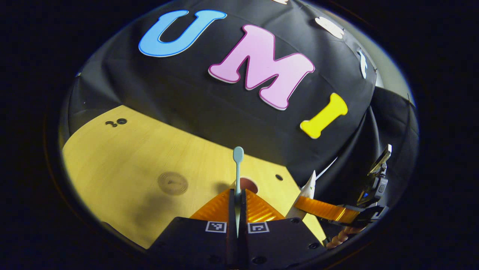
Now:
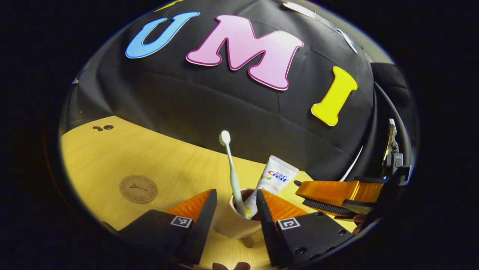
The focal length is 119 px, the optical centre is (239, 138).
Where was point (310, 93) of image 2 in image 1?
[303, 111]
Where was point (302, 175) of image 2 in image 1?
[283, 169]
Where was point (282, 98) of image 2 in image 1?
[279, 115]
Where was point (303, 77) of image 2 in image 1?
[302, 99]
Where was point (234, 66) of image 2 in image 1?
[249, 86]
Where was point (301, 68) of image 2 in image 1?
[303, 90]
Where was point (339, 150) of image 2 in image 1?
[316, 156]
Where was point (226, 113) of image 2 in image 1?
[234, 121]
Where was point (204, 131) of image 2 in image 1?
[212, 129]
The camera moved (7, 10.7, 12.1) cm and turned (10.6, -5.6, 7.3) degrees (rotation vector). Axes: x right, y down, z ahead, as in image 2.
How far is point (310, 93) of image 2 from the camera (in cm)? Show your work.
Match in image 1: (303, 111)
Lens distortion: too large to triangulate
Depth ~ 36.3 cm
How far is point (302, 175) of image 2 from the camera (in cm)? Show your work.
Match in image 1: (283, 169)
Lens distortion: too large to triangulate
Depth ~ 49.9 cm
